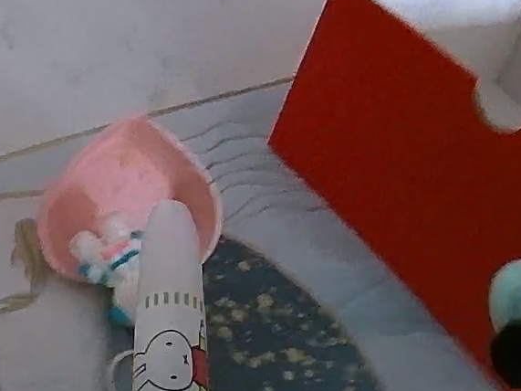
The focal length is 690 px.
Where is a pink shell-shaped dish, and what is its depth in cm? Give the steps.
Position in the image: (126, 185)
Endpoints: (39, 207), (210, 182)
Apparent size = sqrt((210 - 39)^2 + (207 - 182)^2) = 173 px
Real size: about 6.5 cm
Depth = focal length * real size / apparent size = 690 * 6.5 / 173 = 25.9 cm
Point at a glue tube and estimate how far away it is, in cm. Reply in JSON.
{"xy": [171, 341], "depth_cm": 15.8}
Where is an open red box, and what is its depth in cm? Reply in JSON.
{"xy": [413, 185], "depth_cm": 29.8}
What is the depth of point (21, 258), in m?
0.279
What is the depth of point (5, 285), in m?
0.268
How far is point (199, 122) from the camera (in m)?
0.368
